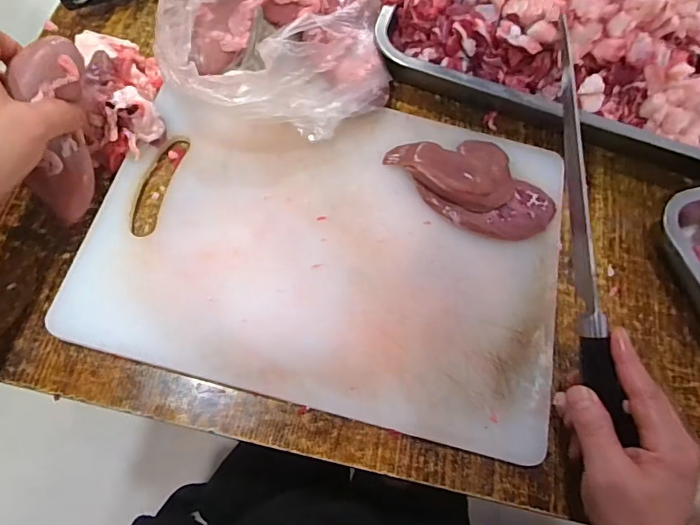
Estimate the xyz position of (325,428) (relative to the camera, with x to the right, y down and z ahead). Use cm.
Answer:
(-2.0, 12.6, 34.2)

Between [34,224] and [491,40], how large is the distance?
44.0 cm

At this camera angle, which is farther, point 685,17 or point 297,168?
point 685,17

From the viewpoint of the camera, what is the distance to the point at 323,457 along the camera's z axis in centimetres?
33.4

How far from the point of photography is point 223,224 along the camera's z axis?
1.264ft

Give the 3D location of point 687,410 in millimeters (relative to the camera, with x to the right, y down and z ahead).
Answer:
(276, 123, 391)

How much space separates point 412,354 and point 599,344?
129 millimetres

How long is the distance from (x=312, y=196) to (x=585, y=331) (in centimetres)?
23.9

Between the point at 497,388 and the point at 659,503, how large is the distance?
117 millimetres

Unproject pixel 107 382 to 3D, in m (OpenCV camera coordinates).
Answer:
(-0.184, 0.091, 0.329)

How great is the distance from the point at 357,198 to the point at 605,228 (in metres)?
0.240

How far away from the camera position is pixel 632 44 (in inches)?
17.59

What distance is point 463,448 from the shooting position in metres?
0.343

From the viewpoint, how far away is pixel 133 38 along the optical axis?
0.464 m

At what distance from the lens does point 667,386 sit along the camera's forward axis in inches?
15.90

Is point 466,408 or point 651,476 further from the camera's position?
point 466,408

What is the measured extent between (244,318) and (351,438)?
12.3 centimetres

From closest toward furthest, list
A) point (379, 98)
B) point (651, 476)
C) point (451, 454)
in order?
point (651, 476), point (451, 454), point (379, 98)

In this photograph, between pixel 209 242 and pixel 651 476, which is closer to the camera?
pixel 651 476

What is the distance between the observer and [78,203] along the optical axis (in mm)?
355

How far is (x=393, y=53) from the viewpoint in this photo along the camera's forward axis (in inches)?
17.75

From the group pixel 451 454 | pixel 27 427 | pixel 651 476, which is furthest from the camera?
pixel 27 427

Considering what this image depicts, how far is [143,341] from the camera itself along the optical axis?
33.6 centimetres
